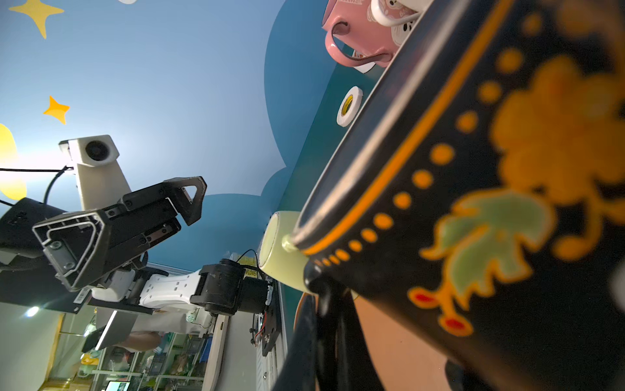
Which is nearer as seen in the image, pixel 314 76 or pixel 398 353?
pixel 398 353

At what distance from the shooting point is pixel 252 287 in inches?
17.56

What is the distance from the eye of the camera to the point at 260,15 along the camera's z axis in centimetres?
57.2

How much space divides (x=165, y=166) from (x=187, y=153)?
74 mm

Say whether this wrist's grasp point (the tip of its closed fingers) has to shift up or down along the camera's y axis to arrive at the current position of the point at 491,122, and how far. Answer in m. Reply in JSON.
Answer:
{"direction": "up", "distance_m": 0.062}

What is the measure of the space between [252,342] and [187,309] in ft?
0.522

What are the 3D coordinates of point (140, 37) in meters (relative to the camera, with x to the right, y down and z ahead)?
(-0.428, -0.333, 0.539)

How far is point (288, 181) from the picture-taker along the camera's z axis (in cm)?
73.5

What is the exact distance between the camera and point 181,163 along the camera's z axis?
2.154 ft

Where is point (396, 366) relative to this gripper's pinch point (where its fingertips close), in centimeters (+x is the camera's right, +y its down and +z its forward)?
(6.3, 8.1, 7.3)

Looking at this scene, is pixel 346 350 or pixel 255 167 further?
pixel 255 167

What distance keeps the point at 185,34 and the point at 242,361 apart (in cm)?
76.3

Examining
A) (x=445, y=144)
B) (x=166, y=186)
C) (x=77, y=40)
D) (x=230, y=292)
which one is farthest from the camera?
(x=77, y=40)

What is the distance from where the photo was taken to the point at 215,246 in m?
0.769

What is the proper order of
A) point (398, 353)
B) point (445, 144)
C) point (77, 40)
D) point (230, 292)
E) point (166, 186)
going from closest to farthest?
point (445, 144) < point (398, 353) < point (166, 186) < point (230, 292) < point (77, 40)

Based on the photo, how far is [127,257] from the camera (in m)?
0.228

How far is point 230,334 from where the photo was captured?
0.722 meters

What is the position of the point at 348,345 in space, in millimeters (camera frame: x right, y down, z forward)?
(11, 47, 67)

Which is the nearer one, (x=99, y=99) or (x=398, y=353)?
(x=398, y=353)

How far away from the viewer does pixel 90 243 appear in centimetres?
18.3

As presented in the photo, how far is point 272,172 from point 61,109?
55.6 cm

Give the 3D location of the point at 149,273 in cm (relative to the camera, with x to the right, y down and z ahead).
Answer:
(-34.4, 17.9, 46.0)

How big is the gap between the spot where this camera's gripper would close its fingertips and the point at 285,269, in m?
0.122

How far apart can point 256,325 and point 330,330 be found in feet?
1.711

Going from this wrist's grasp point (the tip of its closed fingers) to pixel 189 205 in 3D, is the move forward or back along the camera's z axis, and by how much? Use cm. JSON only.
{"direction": "forward", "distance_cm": 20.0}

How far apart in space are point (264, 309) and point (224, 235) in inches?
14.97

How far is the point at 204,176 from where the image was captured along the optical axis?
682 millimetres
